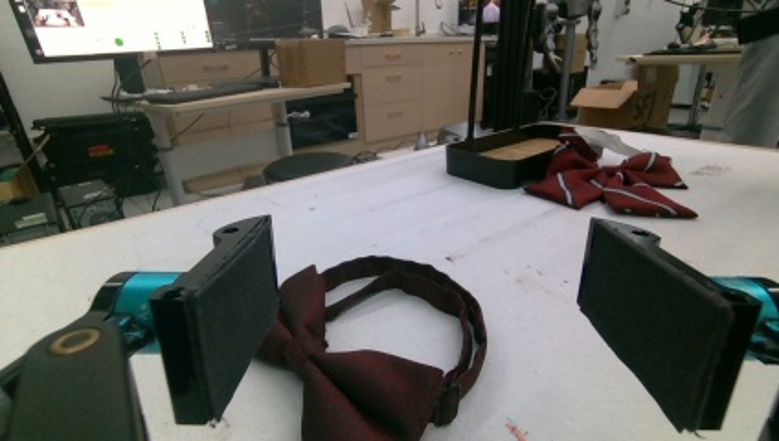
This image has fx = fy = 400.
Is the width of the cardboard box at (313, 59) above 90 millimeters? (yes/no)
Yes.
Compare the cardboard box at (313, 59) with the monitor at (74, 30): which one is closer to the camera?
The monitor.
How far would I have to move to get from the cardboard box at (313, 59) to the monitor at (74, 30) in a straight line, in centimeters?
77.7 centimeters.
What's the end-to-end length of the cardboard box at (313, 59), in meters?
0.268 meters.
